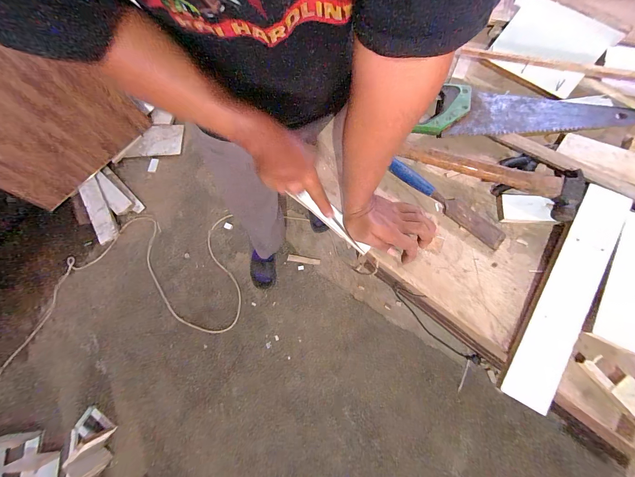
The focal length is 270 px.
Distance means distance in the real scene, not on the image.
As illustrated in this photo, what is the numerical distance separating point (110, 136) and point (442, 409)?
6.183 ft

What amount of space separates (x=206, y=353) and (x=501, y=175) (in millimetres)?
1190

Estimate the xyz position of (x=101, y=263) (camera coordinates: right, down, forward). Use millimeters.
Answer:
(-976, 114, 1211)

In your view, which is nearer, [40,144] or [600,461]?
[600,461]

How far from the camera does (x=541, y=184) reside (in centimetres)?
44.8

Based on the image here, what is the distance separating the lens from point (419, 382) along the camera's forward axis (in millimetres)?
1064

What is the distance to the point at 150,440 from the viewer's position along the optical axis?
1.06m

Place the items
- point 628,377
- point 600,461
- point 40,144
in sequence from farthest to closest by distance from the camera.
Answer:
1. point 40,144
2. point 600,461
3. point 628,377

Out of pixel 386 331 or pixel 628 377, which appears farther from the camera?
pixel 386 331

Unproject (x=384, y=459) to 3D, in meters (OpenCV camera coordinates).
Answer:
(0.238, 0.780, 0.947)

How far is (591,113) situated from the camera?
501 mm

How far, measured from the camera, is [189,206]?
1.33 metres

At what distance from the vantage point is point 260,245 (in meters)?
1.25

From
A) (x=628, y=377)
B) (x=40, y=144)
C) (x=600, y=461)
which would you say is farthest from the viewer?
(x=40, y=144)

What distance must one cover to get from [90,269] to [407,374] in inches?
56.71

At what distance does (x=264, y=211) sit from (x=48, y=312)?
1.06 metres

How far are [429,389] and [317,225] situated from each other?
80.4 centimetres

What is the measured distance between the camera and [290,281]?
120.0 centimetres

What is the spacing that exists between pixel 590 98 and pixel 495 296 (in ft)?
1.41

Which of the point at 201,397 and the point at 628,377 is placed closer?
the point at 628,377

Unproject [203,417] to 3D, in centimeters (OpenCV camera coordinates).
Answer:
(-46.1, 71.8, 108.0)

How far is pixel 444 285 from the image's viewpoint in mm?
462

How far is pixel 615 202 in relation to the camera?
431mm
